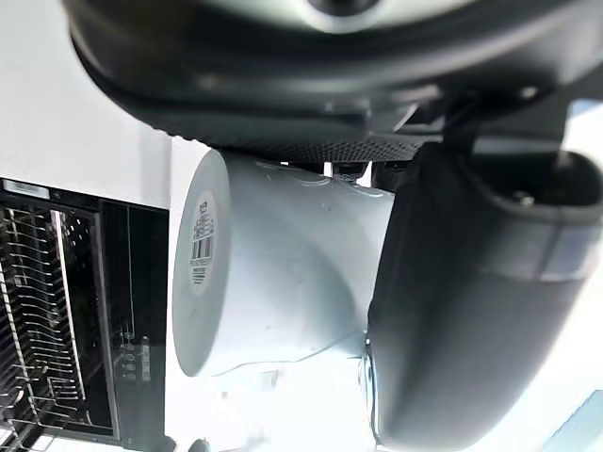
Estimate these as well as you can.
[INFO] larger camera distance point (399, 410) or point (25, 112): point (25, 112)
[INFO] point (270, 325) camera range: 2.8 in
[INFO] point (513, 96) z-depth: 1.6 in
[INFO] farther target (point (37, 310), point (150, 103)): point (37, 310)
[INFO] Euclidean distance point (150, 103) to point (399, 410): 3.1 in
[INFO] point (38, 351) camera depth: 21.1 in
